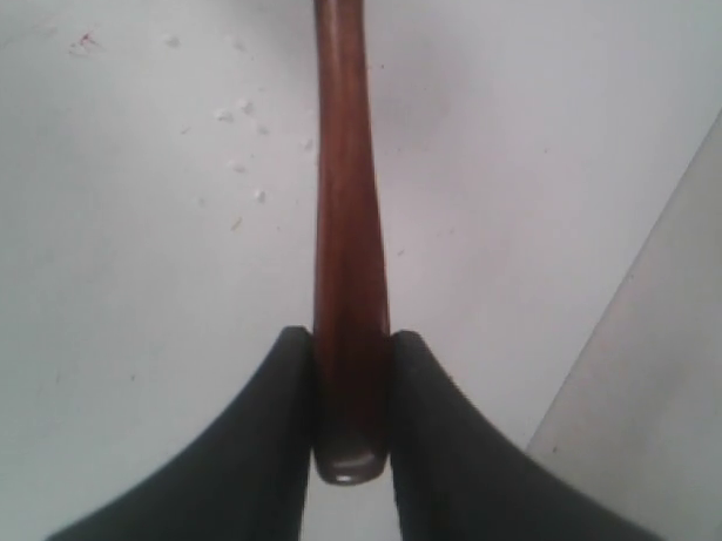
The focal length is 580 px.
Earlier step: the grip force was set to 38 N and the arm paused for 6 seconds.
Work out whether pixel (41,236) or pixel (359,419) is the more distant one. Answer in a sentence.
Pixel (41,236) lies farther out.
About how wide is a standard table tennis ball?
A standard table tennis ball is 40 millimetres in diameter.
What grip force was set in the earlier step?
38 N
Camera distance of the point located at (346,161), in mm? A rough figure will do. Tell me briefly.
Depth: 115 millimeters.
Estimate how far from the lens pixel (461,76) is. Report lengths in mm. A rough figure will do. Answer in a sentence.
Pixel (461,76) sits about 301 millimeters away.
how much further back is pixel (170,100) compared to pixel (325,285)
Report lengths in mm. A rough figure will do. Answer in a sentence.
Pixel (170,100) is 96 millimeters farther back.
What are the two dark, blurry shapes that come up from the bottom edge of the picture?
Gripper fingers
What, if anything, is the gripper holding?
A long reddish-brown stick or handle
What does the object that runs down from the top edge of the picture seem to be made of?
It seems to be made of smooth, polished wood.
